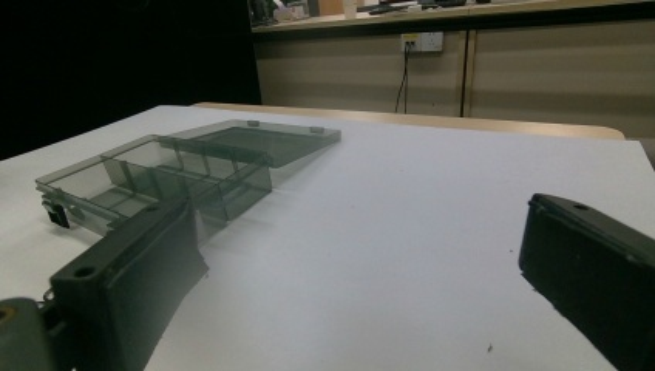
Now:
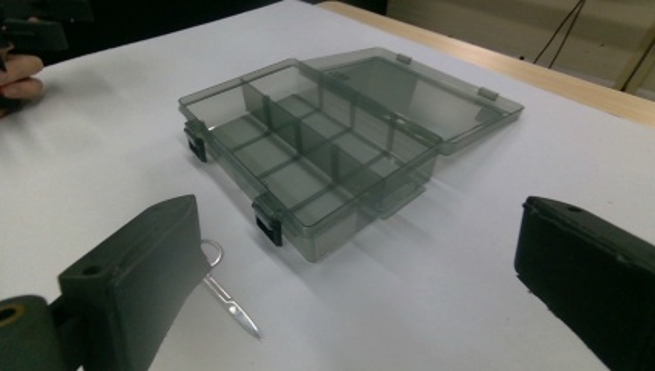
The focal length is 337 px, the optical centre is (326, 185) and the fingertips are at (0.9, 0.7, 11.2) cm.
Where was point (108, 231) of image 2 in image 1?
out of view
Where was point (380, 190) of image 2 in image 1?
[216, 194]
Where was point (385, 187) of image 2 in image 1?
[221, 192]
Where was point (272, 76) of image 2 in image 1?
[133, 151]
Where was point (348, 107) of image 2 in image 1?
[201, 159]
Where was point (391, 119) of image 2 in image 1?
[231, 155]
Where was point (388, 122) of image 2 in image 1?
[230, 159]
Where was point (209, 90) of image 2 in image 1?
[69, 168]
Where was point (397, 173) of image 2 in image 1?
[229, 180]
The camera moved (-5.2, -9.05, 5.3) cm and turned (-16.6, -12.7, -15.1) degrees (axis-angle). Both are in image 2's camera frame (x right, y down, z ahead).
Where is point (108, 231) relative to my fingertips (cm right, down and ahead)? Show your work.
Same point in image 1: out of view, so can't triangulate
Depth by eye: about 24.7 cm
Right of the camera = (x - centre x) * depth / focal length = (108 - 326) * 24.7 / 337 = -16.0 cm
Down from the camera = (y - centre y) * depth / focal length = (231 - 185) * 24.7 / 337 = 3.4 cm
Offset = (right, down, depth) - fingertips = (-16.0, 3.4, 24.7) - (0.9, 0.7, 11.2) = (-16.9, 2.7, 13.5) cm
Between the fingers? no
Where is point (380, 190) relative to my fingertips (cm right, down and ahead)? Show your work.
Same point in image 1: (216, 194)
Lens distortion: small
Corrected for the turn = (216, 194) rotated by (16.6, 12.7, 15.1) degrees = (305, 77)
Shift in y = 77 - 190 = -113 px
Pixels from centre = 77 - 185 = -108 px
Depth = (focal length * move down - pixels from centre * move ahead) / shift = (337 * (-9.05) - (-108) * 5.3) / (-113) = (-3049.85 - (-572.4)) / (-113) = -2477.45 / (-113) = 21.9 cm
Right of the camera = (x - centre x) * depth / focal length = (380 - 326) * 21.9 / 337 = 3.5 cm
Down from the camera = (y - centre y) * depth / focal length = (190 - 185) * 21.9 / 337 = 0.3 cm
Offset = (right, down, depth) - fingertips = (3.5, 0.3, 21.9) - (0.9, 0.7, 11.2) = (2.6, -0.4, 10.7) cm
Between the fingers? no
